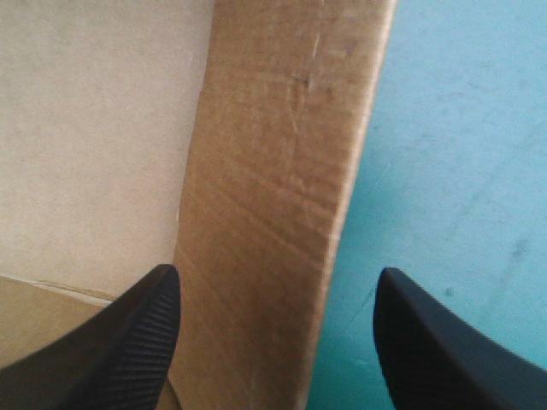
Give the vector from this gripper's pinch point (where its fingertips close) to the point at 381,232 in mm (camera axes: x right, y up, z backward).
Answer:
(51, 9, -82)

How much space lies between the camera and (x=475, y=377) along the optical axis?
6.9 centimetres

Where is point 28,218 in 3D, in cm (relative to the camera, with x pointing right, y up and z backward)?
(-12.8, -1.7, -22.5)

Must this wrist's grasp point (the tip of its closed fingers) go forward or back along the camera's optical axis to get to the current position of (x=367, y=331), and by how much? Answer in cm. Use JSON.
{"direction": "forward", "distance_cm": 9.0}

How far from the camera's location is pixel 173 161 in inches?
8.30

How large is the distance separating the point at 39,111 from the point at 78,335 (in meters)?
0.17

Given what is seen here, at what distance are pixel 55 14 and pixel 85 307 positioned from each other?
148 millimetres

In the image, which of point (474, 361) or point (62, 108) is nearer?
point (474, 361)

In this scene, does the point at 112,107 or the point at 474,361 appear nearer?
the point at 474,361

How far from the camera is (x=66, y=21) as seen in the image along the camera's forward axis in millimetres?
207

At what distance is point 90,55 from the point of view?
20.8 cm

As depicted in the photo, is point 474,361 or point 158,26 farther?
point 158,26

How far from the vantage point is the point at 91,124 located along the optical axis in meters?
0.21

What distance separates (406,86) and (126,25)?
135 millimetres

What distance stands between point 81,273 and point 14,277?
4.0 centimetres

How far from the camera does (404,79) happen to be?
0.633 feet

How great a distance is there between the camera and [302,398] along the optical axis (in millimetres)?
105

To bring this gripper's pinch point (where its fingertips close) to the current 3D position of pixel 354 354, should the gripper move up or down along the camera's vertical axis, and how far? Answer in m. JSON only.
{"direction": "down", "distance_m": 0.053}

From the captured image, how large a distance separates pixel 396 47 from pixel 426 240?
91mm

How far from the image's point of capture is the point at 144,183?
8.44 inches

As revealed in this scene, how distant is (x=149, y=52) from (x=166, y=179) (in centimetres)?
6.2

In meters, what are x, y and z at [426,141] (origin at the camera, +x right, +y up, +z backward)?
(0.071, 0.020, -0.195)

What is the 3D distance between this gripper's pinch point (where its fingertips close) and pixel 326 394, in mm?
127

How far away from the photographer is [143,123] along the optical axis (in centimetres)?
21.0

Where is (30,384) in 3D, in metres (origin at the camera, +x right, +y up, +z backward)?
(-0.036, -0.030, -0.064)
